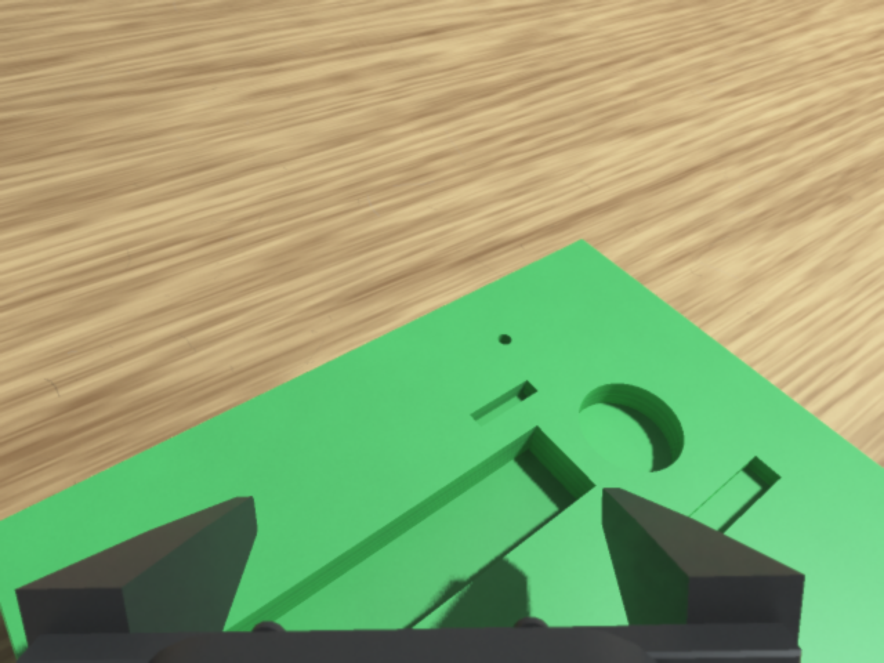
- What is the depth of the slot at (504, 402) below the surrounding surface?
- 6 millimeters.
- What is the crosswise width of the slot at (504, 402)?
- 5 millimeters.
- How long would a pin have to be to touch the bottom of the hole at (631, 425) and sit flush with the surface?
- 11 millimeters.
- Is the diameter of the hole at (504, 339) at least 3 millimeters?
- Yes.
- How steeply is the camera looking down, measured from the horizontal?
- 47 degrees.
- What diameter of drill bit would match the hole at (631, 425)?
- 32 millimeters.
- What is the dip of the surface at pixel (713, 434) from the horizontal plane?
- 0 degrees.
